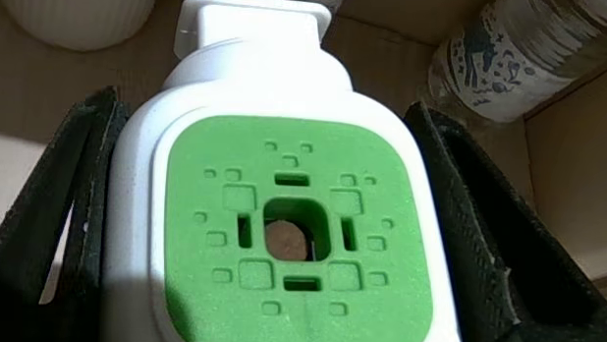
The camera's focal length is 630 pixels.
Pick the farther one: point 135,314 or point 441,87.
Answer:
point 441,87
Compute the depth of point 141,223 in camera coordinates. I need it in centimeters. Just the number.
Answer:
8.0
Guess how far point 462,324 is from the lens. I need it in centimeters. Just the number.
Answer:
9.1
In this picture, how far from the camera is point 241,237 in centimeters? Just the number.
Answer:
8.3
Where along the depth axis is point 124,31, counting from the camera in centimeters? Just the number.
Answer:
35.8
